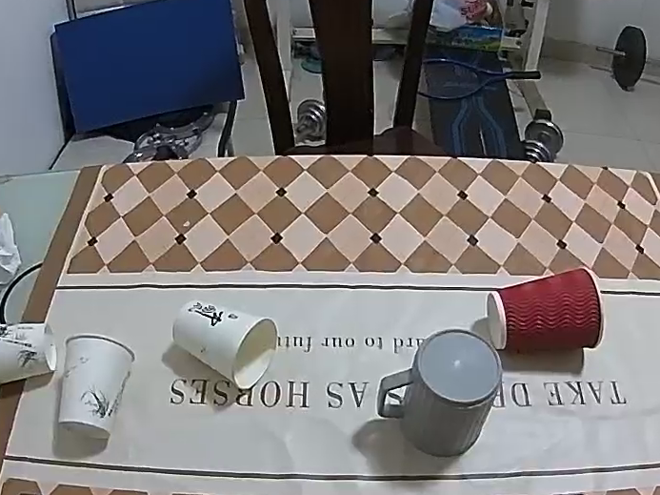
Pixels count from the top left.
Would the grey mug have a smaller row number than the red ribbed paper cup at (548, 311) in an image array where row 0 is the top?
no
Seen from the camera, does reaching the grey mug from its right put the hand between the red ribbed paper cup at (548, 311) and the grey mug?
yes
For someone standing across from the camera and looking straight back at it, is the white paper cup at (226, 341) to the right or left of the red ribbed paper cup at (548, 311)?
right
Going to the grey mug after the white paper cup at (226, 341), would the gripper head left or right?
right
